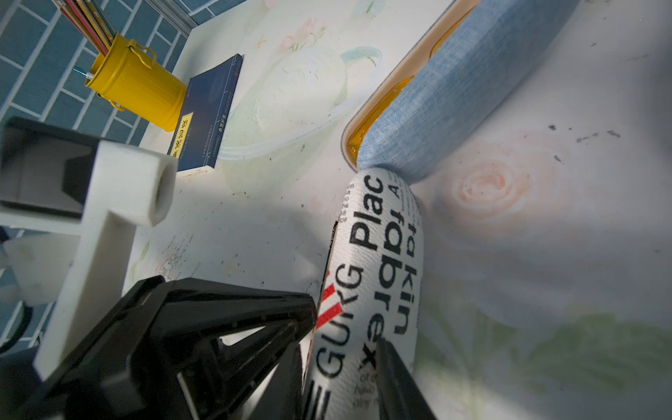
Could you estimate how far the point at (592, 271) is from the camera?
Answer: 11.9cm
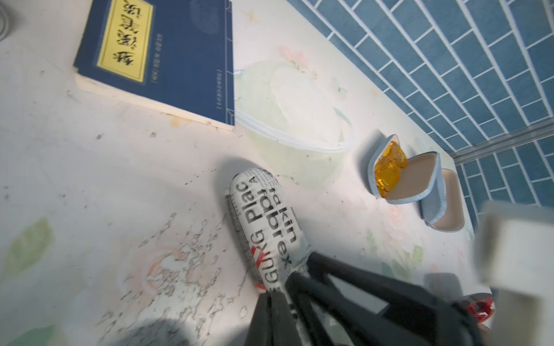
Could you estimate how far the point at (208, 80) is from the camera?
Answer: 21.1cm
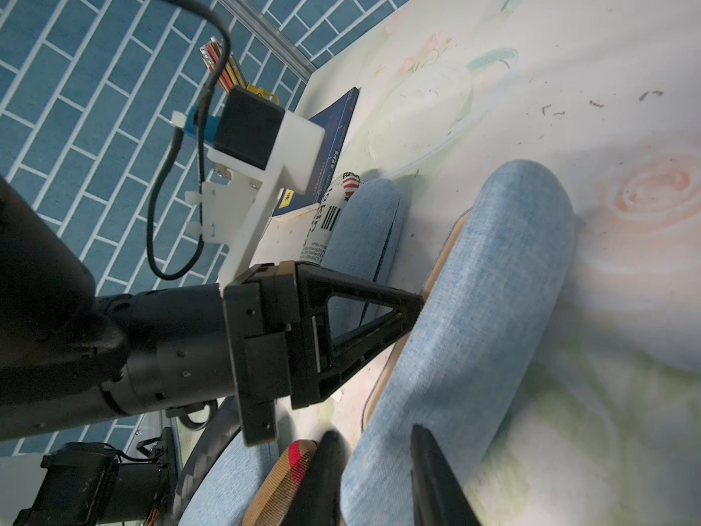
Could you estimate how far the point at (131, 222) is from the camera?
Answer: 62.8cm
